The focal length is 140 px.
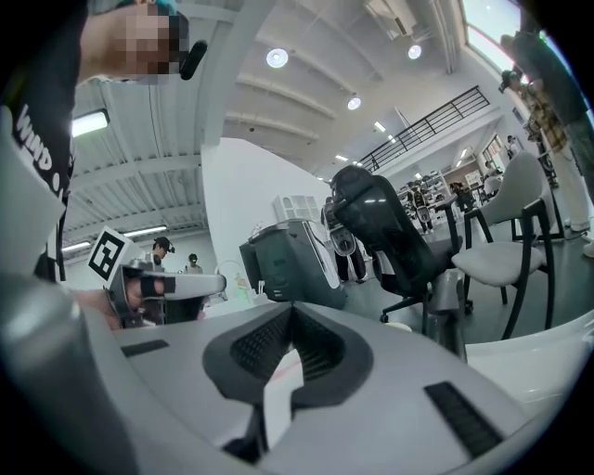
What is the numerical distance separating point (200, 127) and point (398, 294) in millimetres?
2706

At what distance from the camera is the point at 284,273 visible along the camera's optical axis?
3.884ft

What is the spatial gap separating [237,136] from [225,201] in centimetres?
519.3

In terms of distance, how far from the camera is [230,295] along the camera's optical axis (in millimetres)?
1205

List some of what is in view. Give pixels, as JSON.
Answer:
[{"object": "faucet", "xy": [452, 310]}]

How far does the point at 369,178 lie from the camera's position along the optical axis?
1.851ft

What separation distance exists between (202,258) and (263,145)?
543.0 cm

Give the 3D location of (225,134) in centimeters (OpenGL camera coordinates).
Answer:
(-273.3, 394.4, -447.2)

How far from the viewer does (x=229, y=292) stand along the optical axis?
3.968 feet

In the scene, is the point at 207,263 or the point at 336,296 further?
the point at 207,263

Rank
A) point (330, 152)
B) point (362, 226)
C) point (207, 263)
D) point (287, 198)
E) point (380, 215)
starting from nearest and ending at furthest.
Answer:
point (380, 215) < point (362, 226) < point (287, 198) < point (207, 263) < point (330, 152)

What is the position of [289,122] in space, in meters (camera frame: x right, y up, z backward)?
(-0.293, 4.937, -5.235)

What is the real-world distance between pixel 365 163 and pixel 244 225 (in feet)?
19.82

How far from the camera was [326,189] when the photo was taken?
4.01m

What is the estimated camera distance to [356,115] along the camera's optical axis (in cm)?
470.1

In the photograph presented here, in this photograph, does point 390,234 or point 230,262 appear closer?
point 390,234

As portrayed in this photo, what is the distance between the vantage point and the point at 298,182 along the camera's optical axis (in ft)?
11.26

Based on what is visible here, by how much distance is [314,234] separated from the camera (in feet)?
4.75
